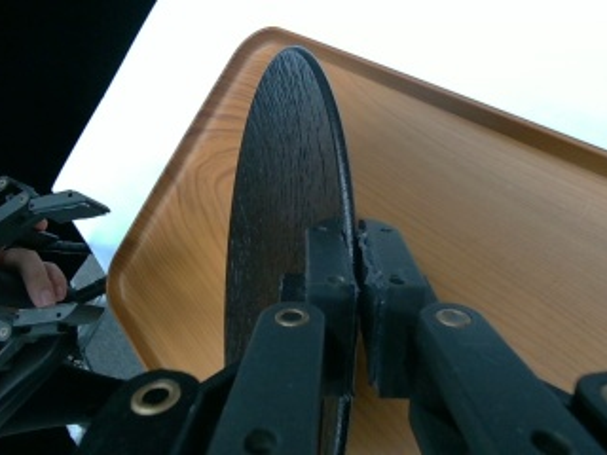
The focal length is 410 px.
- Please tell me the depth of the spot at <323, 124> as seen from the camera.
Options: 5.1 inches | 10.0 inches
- 5.1 inches
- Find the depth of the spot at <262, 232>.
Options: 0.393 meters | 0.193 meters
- 0.193 meters
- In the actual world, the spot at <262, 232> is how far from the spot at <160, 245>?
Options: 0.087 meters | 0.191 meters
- 0.191 meters
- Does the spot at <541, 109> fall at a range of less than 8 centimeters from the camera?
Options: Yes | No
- No
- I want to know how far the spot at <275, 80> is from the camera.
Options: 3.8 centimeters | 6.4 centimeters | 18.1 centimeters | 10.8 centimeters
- 18.1 centimeters
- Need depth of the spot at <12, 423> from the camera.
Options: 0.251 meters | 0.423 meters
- 0.423 meters
